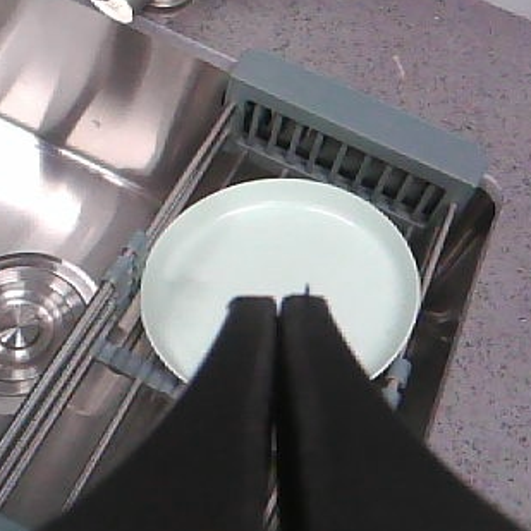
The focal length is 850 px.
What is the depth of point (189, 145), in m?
0.701
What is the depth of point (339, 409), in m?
0.086
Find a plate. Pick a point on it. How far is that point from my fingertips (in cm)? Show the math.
Where the fingertips would meet: at (284, 363), depth ≈ 12.0 cm
Plate: at (279, 239), depth ≈ 60.0 cm
Forward = object depth - fingertip depth = 60.0 - 12.0 = 48.0 cm
Right of the fingertips ≈ -0.3 cm
Down from the fingertips ≈ 3.3 cm
Distance = √(forward² + right² + down²) = √(48.0² + (-0.3)² + 3.3²) = 48.1 cm
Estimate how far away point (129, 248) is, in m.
0.521
